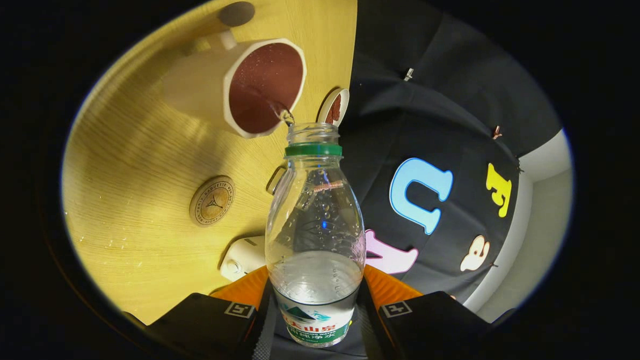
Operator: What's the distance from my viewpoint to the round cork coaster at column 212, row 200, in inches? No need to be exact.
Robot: 9 inches.
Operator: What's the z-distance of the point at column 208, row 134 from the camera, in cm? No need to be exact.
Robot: 19 centimeters.
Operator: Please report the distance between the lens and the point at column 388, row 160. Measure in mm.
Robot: 694 millimeters.
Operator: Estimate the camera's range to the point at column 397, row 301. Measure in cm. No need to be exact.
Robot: 7 centimeters.
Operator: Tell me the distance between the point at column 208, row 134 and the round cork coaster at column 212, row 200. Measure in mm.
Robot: 116 millimeters.
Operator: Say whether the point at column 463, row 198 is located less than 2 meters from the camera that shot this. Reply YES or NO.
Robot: YES.
